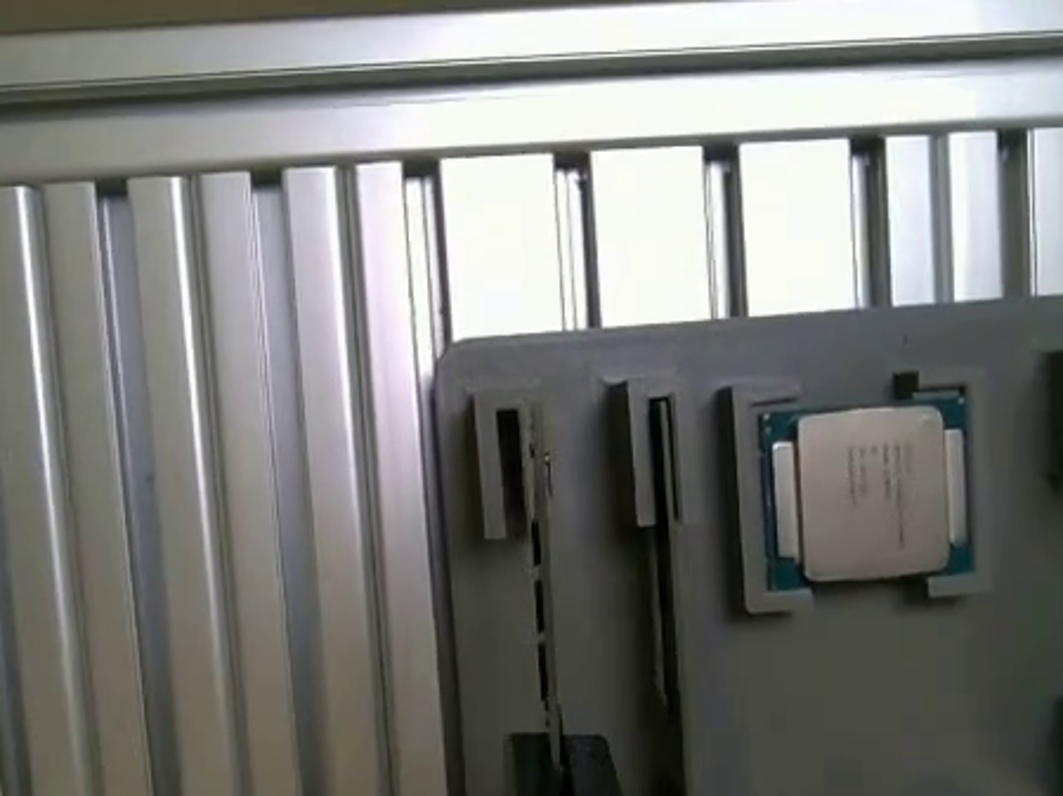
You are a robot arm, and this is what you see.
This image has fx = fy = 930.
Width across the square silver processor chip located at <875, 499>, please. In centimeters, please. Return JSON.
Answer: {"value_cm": 3.7}
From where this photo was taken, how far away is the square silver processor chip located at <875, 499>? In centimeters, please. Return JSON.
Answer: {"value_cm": 22.9}
